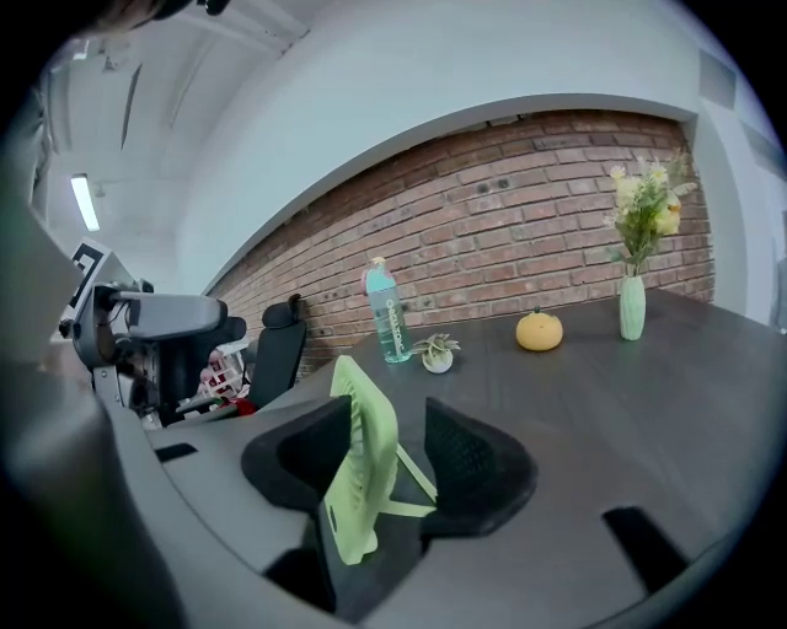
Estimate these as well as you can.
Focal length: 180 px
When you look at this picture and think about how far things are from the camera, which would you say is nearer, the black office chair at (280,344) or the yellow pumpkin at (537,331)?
The yellow pumpkin

